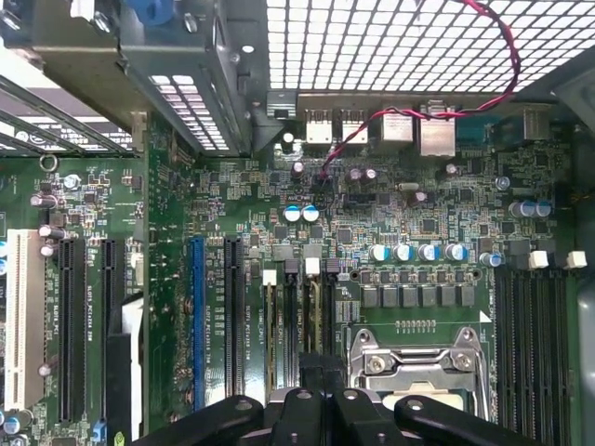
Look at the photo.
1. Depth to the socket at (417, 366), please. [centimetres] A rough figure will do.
~19 cm.
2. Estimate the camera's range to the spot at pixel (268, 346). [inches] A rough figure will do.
~7 in.
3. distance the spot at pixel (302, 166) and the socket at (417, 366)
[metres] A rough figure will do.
~0.12 m.
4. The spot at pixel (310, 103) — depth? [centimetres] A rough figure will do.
~17 cm.
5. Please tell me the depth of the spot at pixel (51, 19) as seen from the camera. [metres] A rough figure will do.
~0.08 m.
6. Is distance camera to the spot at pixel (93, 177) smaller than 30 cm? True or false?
True.
